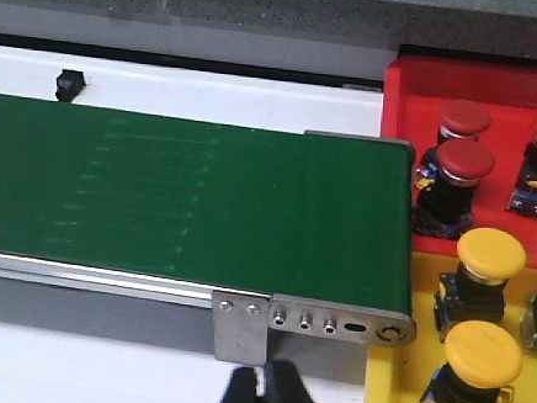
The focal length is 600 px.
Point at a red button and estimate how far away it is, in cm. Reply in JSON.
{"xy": [464, 158], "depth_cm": 40.5}
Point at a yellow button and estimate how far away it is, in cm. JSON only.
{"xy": [483, 355], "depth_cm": 30.4}
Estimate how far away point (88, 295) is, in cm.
42.1
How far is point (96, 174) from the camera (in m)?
0.399
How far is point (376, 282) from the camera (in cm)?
34.2
